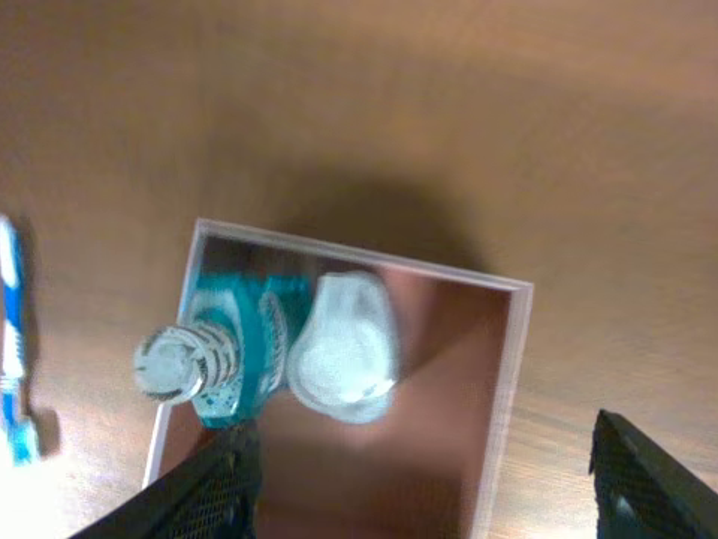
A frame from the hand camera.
Question: sideways move needed to align with the teal Listerine mouthwash bottle at pixel column 208, row 361 (millimeters)?
Answer: Left: 80 mm

Question: Quick check: fingertips to the teal Listerine mouthwash bottle at pixel column 208, row 361, along the approach axis, how far (millimeters)?
Answer: Roughly 88 mm

